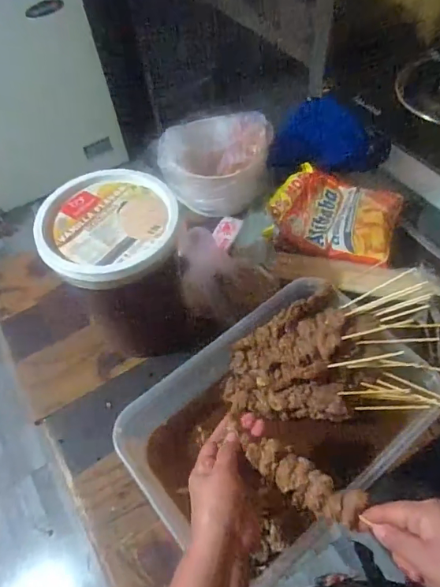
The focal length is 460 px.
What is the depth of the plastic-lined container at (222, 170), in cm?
83.9
